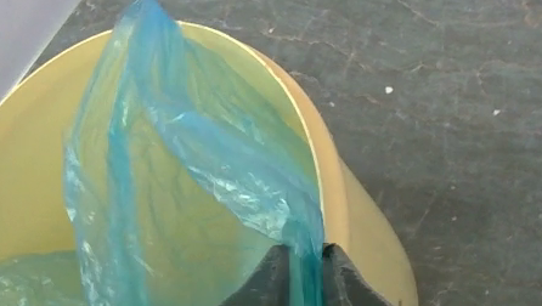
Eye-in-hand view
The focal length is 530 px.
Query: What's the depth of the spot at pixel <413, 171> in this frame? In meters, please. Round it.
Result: I'd estimate 0.44 m.
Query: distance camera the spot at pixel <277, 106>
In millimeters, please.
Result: 225 mm.
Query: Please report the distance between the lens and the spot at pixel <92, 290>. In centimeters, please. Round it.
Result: Around 22 cm.
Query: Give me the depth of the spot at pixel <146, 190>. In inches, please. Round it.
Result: Around 9 in.
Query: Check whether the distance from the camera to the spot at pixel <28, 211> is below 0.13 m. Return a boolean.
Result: False
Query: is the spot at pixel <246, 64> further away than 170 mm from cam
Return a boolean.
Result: True
